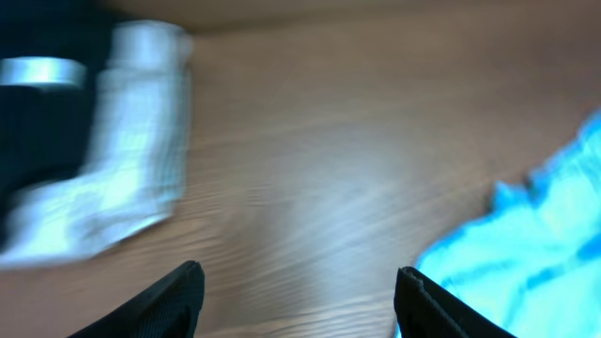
If a marble started at the black garment near (61, 28) and rolled straight toward the right edge of the photo, would it cross the photo's centre line?
Answer:
yes
Is the part of the blue cloth near (516, 263) lost if only the left half of the frame is kept?
Answer:
yes
